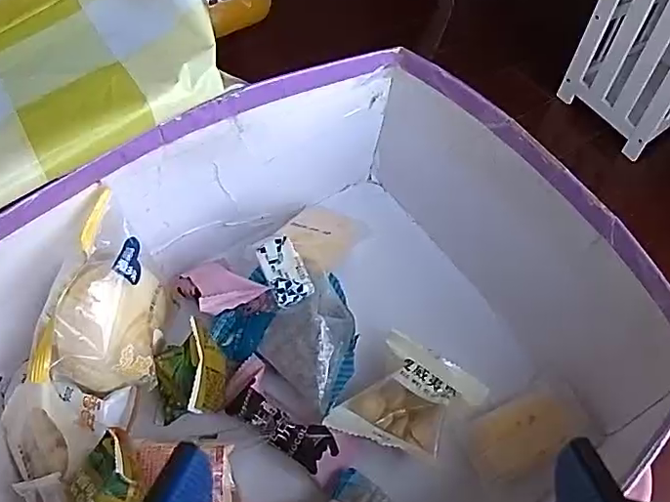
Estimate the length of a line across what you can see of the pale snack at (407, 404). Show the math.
Physical size: about 5.6 cm
Endpoints: (379, 442), (443, 358)
Size in the image = sqrt((443 - 379)^2 + (442 - 358)^2) = 106 px
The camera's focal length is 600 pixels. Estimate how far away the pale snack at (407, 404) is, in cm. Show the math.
Depth = focal length * physical size / size in the image = 600 * 5.6 / 106 = 31.7 cm
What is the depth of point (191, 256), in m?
0.350
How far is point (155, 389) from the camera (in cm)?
30.2
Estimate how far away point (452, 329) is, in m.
0.363
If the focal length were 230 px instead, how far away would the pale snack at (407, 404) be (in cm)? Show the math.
Depth = focal length * physical size / size in the image = 230 * 5.6 / 106 = 12.2 cm
